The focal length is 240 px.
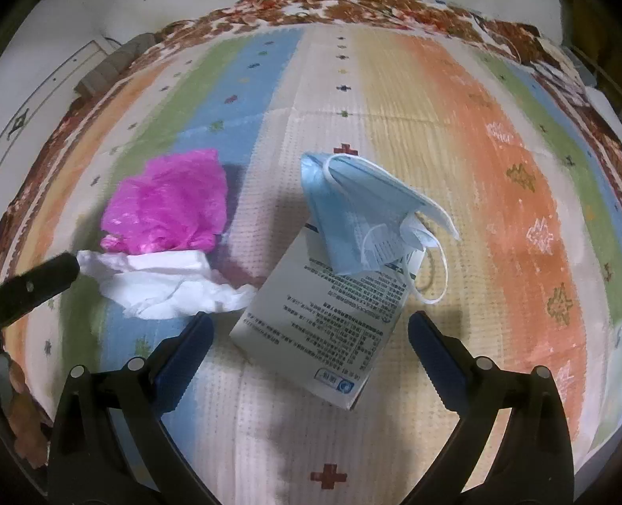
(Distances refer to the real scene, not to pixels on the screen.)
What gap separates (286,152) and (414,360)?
188mm

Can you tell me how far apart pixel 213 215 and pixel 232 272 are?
0.135 ft

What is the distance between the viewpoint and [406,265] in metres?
0.123

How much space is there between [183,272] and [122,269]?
0.186ft

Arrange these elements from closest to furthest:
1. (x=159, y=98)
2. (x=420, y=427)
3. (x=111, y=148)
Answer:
1. (x=420, y=427)
2. (x=111, y=148)
3. (x=159, y=98)

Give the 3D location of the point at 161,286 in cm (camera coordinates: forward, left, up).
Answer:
(12.4, 8.8, -2.0)

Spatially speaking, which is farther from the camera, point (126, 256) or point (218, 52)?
point (218, 52)

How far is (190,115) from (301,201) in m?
0.225

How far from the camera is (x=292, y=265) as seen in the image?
129mm

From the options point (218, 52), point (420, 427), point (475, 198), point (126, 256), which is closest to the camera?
point (420, 427)

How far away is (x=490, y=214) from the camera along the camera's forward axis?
16.0 centimetres

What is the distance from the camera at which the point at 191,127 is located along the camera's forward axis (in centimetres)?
24.2

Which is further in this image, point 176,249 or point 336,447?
point 176,249

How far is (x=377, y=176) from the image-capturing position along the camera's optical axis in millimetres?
121

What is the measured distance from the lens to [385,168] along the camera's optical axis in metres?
0.183

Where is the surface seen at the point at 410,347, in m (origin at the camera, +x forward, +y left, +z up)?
(0.128, -0.059, -0.057)

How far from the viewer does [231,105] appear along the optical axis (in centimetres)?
25.0

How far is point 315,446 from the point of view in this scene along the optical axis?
106mm

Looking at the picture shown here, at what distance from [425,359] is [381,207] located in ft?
0.260

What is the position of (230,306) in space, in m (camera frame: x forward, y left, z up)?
(0.124, 0.043, -0.029)

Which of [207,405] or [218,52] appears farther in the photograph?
[218,52]

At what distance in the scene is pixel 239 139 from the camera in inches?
8.53

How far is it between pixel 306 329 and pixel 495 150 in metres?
0.259
